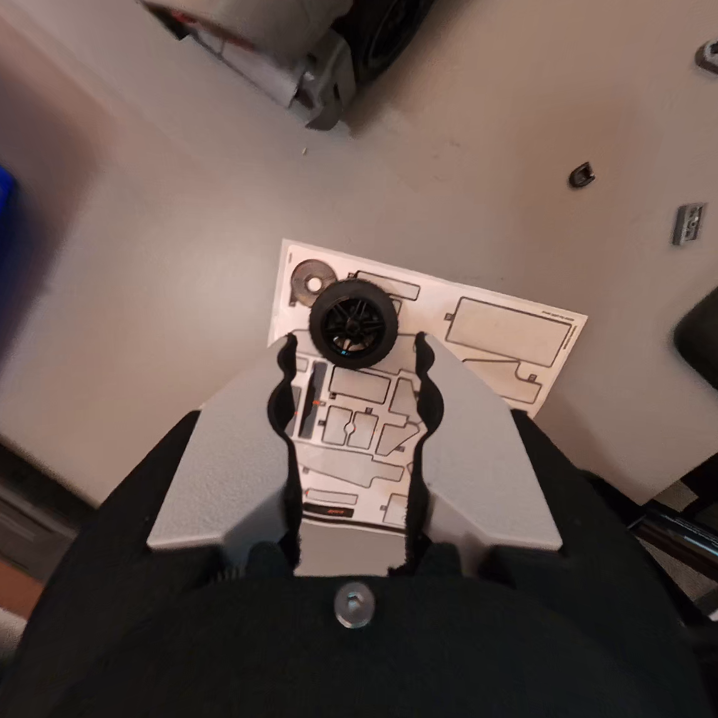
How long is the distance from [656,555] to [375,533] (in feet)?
3.103

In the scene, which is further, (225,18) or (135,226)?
(135,226)

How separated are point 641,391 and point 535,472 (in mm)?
153

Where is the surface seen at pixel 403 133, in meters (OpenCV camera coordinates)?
(0.019, -0.094, 0.144)

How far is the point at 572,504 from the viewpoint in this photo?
66 millimetres

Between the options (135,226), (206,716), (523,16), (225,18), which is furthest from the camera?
(135,226)

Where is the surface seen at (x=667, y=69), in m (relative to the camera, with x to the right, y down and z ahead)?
(0.118, -0.110, 0.134)

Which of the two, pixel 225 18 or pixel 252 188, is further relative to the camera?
pixel 252 188

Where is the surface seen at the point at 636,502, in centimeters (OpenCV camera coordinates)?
(16.4, 8.6, 19.6)

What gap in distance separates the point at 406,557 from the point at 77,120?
291 mm

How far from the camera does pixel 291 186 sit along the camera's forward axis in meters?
0.152

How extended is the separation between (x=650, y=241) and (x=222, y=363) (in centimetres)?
21.4

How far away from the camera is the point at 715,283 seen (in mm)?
159

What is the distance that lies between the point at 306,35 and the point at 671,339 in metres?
0.200

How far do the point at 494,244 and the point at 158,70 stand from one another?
0.518ft

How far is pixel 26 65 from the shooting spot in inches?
5.53

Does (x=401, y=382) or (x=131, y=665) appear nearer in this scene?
(x=131, y=665)

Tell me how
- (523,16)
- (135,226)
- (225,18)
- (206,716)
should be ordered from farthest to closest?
(135,226), (523,16), (225,18), (206,716)

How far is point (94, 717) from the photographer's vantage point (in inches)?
1.48

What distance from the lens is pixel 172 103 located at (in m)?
0.143

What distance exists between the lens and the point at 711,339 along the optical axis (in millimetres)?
153

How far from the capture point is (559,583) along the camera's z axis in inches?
2.12

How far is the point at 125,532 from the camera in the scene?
6.1cm
